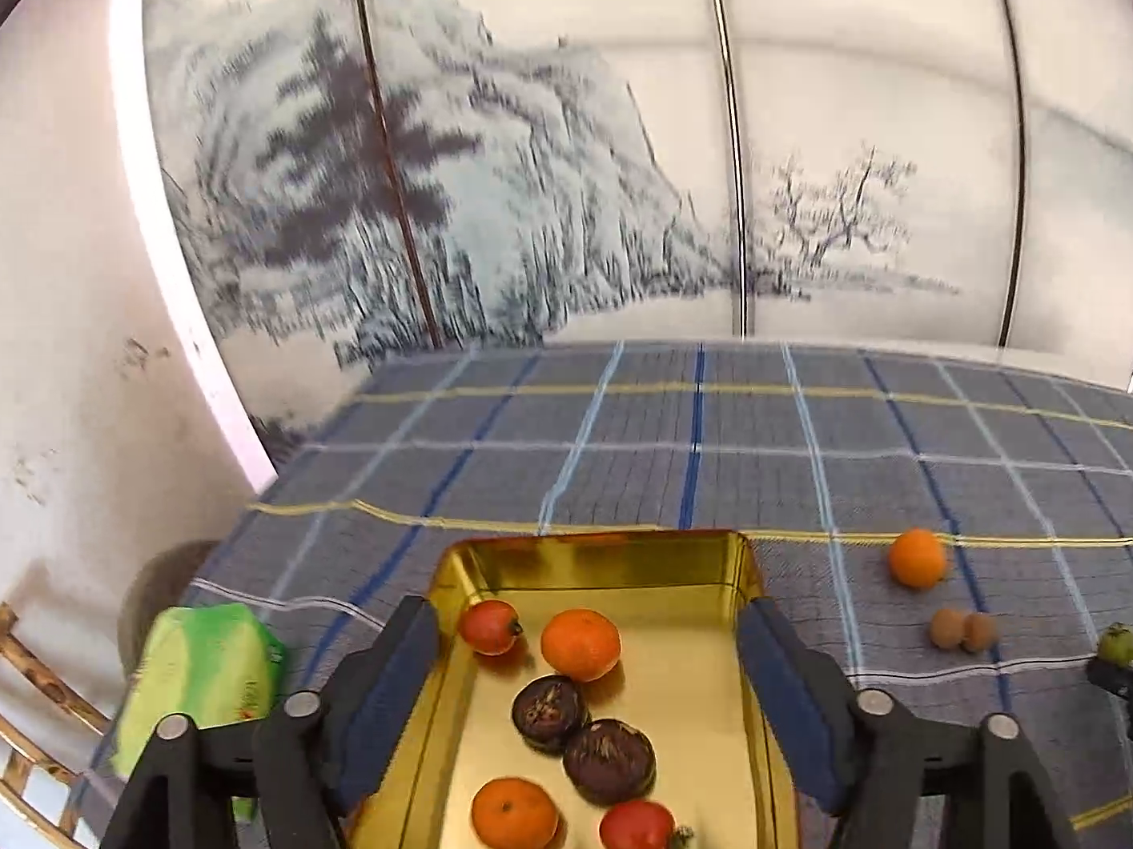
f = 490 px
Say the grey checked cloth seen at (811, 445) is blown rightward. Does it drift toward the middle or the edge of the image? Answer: the edge
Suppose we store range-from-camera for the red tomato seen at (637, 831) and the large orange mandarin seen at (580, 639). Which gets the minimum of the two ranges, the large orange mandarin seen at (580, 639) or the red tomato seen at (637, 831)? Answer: the red tomato
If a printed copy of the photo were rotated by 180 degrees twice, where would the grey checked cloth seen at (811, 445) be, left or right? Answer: right
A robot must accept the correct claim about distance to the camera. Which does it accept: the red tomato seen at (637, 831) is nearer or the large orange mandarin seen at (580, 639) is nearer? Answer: the red tomato is nearer
